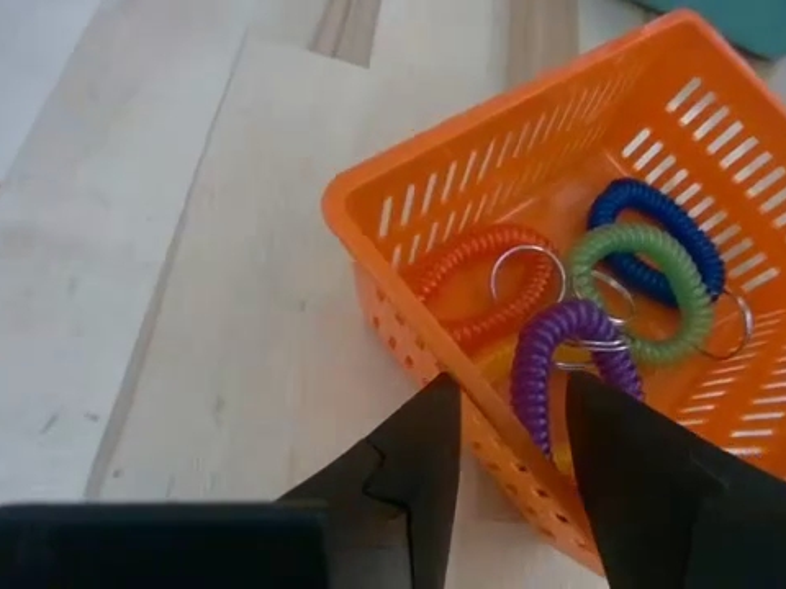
TCP centering move for the teal bin at pixel (770, 25) ... Right by 142 mm and up by 96 mm.
lateral gap from the jaws to the orange basket at pixel (657, 112) ... Right by 59 mm.
the orange basket at pixel (657, 112) vert. offset from the tool axis, wrist cam ... Up by 54 mm.
distance camera to the teal bin at pixel (770, 25) ... 266 mm.
